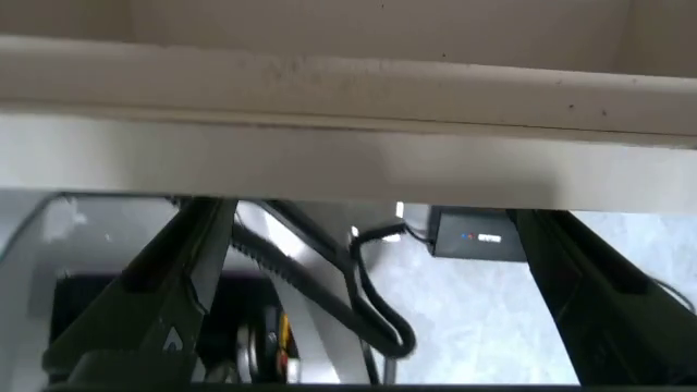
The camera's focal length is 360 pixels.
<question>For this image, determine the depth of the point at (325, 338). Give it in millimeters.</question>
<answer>455 mm.</answer>
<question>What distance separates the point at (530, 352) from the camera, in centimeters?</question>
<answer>80.1 cm.</answer>
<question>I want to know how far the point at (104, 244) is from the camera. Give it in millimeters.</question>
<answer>421 mm.</answer>
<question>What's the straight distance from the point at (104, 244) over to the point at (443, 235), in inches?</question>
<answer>21.1 in.</answer>
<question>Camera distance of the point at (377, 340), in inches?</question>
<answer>18.3 in.</answer>
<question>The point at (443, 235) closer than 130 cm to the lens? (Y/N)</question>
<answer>Y.</answer>
